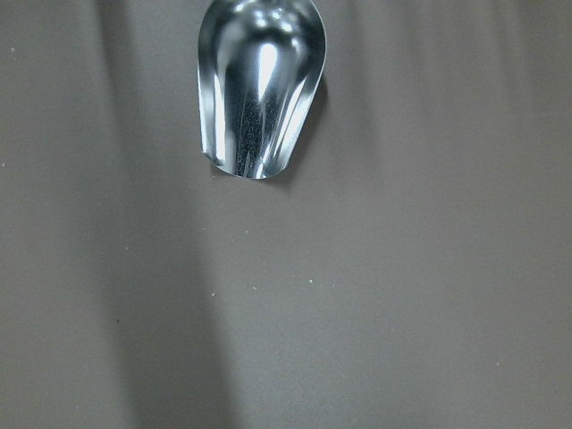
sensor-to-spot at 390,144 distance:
349 millimeters
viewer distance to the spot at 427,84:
348 millimeters
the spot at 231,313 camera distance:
350 millimeters
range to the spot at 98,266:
346 millimeters
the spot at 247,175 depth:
339 millimeters
